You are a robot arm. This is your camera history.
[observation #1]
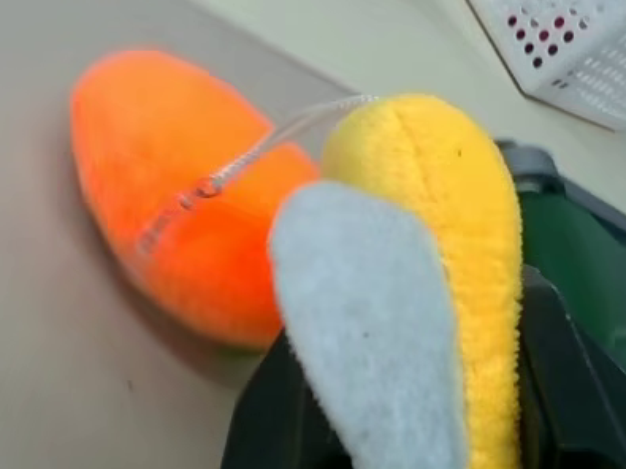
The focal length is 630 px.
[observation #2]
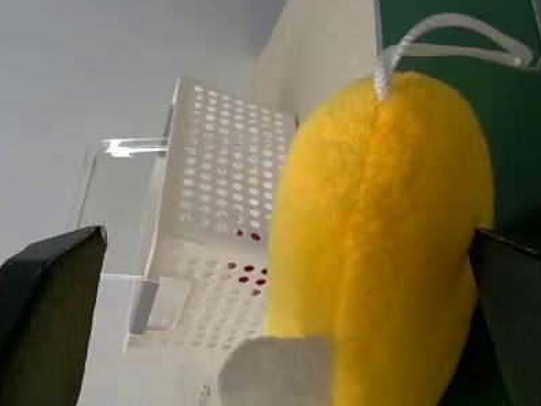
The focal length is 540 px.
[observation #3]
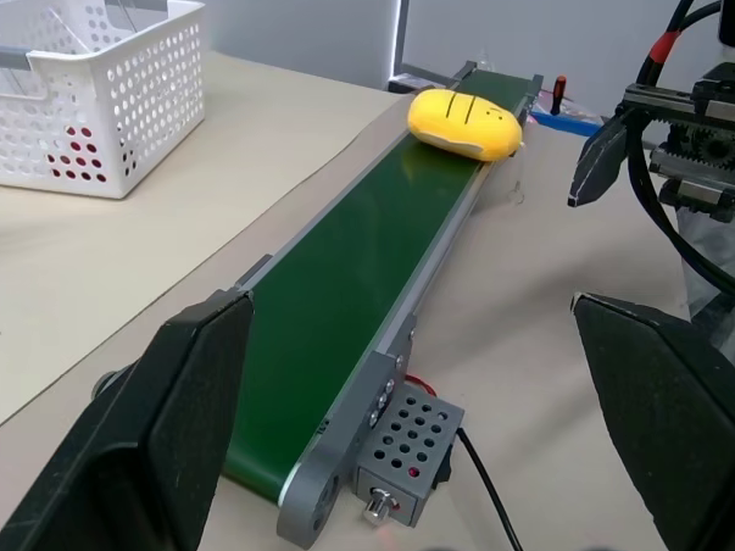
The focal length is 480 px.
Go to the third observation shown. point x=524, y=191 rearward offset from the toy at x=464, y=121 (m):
0.090
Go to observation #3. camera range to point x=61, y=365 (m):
0.300
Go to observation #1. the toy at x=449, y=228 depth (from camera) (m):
0.070
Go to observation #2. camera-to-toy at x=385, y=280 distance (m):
0.098
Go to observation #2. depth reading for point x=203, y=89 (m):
0.519
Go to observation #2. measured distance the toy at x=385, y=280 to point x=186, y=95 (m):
0.434
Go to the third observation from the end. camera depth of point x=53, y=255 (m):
0.156
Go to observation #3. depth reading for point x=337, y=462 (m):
0.195
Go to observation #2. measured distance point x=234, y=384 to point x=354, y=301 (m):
0.027
